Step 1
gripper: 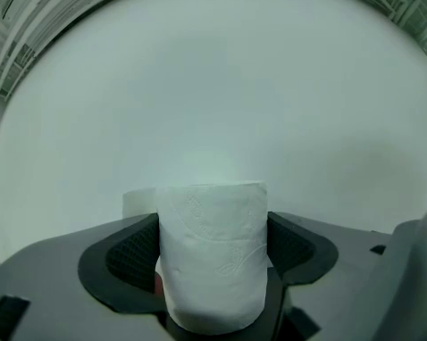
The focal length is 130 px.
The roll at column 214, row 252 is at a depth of 3.0 inches.
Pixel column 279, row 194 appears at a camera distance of 6.3 inches.
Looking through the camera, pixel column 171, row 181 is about 6.9 inches away.
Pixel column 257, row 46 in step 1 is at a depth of 7.4 inches.
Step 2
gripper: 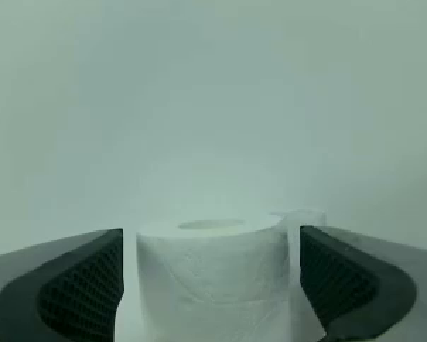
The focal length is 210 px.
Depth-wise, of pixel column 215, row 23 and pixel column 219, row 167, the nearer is pixel column 219, row 167.
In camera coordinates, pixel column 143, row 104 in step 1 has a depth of 7.8 inches.
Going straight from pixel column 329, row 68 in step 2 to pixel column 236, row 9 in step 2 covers 5.8 inches.
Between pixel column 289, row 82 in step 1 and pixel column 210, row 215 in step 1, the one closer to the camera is pixel column 210, row 215 in step 1.
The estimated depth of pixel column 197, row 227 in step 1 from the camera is 3.0 inches.
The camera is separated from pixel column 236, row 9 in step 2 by 9.2 inches.
